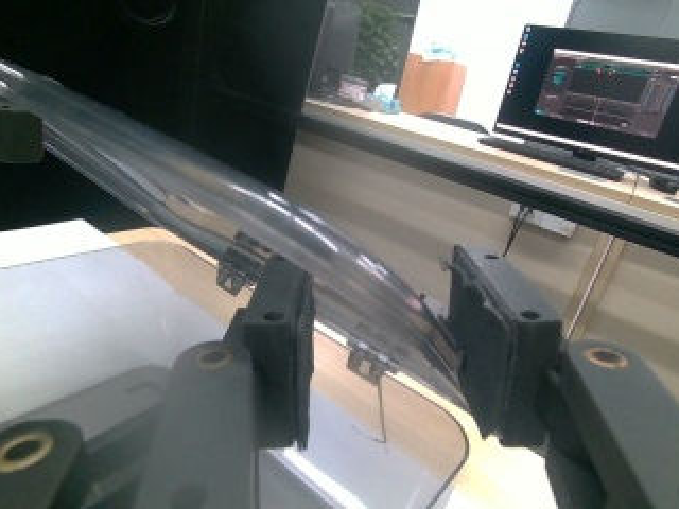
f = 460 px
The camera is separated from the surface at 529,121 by 61.2 inches.
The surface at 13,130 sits 7.2 inches from the camera.
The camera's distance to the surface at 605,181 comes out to 48.2 inches.
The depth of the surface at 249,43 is 50.3 inches.
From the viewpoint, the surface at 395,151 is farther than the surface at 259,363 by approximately 39.4 inches.
